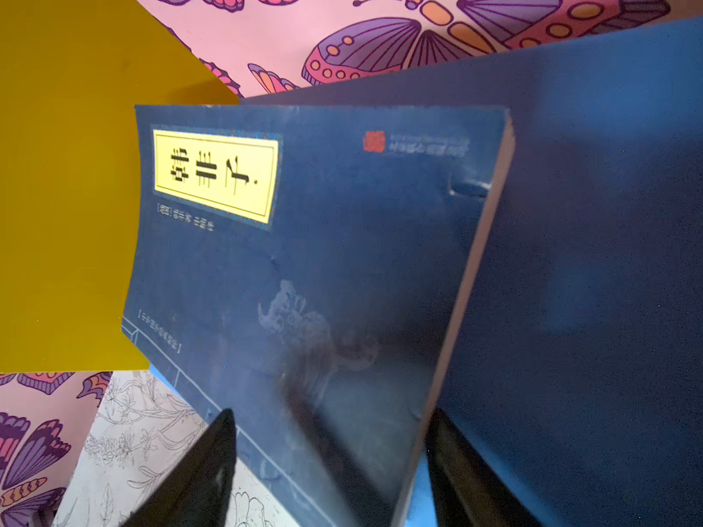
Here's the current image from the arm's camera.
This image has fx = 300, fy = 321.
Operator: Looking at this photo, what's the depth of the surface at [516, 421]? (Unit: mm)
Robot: The distance between the lens and the surface at [516, 421] is 103 mm.
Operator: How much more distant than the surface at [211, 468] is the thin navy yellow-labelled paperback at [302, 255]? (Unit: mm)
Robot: The difference in camera distance, the thin navy yellow-labelled paperback at [302, 255] minus the surface at [211, 468], is 34 mm.
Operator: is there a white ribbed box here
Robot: No
